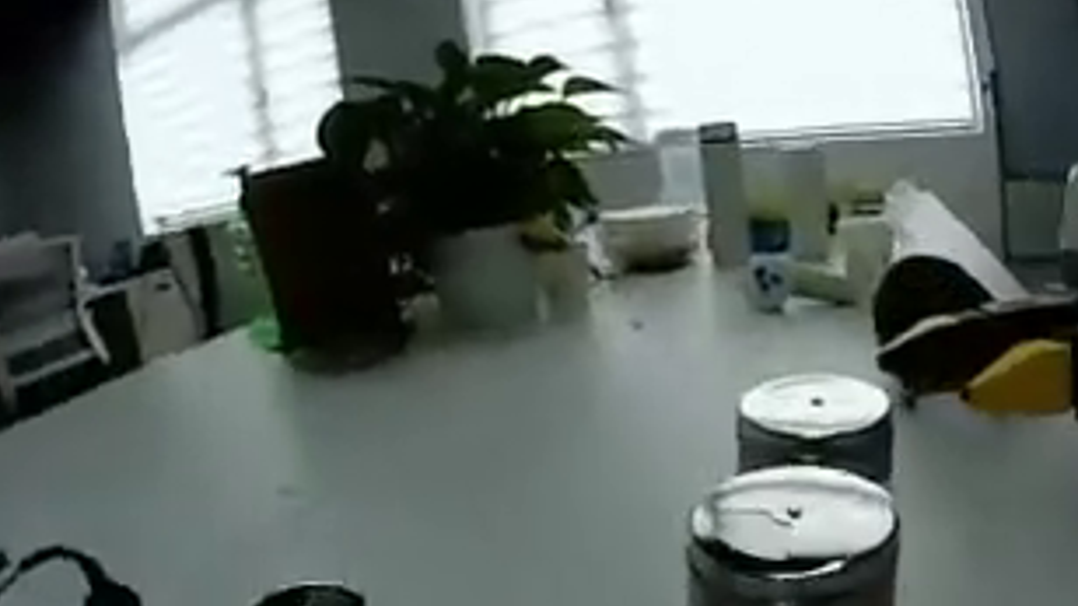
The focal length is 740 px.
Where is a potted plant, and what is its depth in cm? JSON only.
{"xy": [467, 152], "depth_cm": 88.1}
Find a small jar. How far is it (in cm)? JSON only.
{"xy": [792, 544], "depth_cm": 15.6}
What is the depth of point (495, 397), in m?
0.684
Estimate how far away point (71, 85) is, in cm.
397.9
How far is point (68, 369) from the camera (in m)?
2.615
